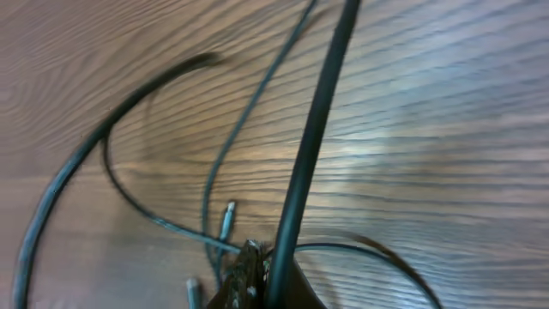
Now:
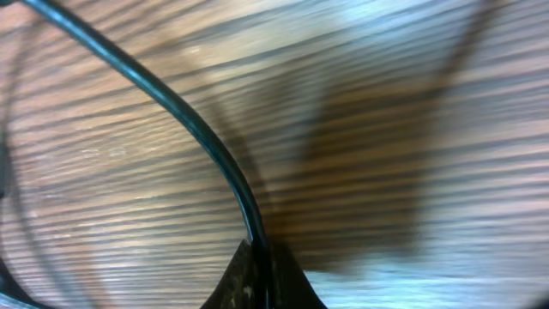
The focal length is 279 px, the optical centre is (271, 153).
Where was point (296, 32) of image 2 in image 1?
[268, 211]
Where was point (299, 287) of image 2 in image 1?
on the gripper
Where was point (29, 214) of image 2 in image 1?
[148, 247]
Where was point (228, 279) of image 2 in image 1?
on the gripper
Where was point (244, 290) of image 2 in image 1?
on the gripper
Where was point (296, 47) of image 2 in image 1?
[268, 217]
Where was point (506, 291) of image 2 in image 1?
out of view
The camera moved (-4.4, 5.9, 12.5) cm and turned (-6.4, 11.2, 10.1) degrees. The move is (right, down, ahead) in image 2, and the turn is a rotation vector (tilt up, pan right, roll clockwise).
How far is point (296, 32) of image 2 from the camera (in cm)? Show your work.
Match in image 1: (268, 211)
Lens distortion: small
Without the rotation = (268, 211) rotated by (6.4, -11.2, -10.1) degrees = (221, 184)
Shift in y = 184 - 32 = 152 px
Pixels from centre = 184 - 153 = 31 px
Depth = (focal length * move down - pixels from centre * move ahead) / shift = (279 * 5.9 - 31 * 12.5) / 152 = (1646.1 - 387.5) / 152 = 1258.6 / 152 = 8.3 cm
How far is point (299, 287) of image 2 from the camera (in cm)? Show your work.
Match in image 1: it moves with the camera, so can't triangulate
Estimated depth ~ 6.4 cm
